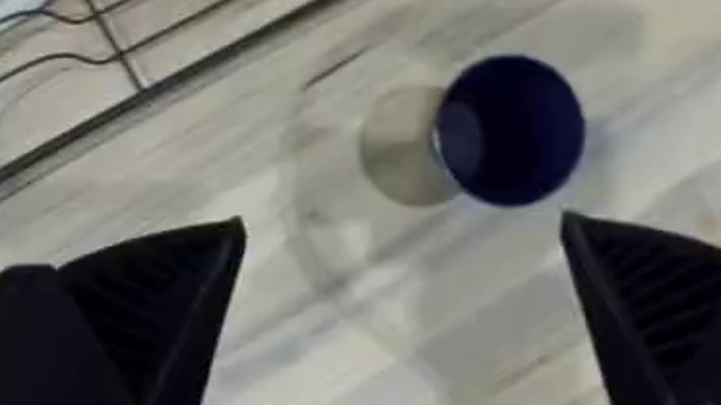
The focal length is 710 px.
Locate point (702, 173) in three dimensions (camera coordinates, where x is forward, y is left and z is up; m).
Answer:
(0.455, -0.225, 0.019)

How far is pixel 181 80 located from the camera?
42.7 cm

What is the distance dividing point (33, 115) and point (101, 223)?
3.02 inches

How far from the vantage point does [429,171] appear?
17.62 inches

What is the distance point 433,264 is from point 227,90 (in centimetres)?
16.9

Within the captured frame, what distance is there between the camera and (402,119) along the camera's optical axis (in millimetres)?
445

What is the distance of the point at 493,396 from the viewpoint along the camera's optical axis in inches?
18.07

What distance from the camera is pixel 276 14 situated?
1.430 ft

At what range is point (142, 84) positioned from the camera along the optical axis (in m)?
0.436

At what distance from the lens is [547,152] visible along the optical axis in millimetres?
373

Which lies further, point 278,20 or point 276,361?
point 276,361

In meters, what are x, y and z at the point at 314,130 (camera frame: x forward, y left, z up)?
(0.442, 0.028, 0.045)

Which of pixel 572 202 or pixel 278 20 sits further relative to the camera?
pixel 572 202

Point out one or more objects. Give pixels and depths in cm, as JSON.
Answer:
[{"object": "rack", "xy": [154, 22], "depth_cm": 43.2}, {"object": "navy cup", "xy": [510, 126], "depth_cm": 41.7}]

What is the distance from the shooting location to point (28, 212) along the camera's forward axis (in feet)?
1.435

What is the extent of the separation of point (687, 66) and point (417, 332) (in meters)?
0.246

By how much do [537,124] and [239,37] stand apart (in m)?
0.189
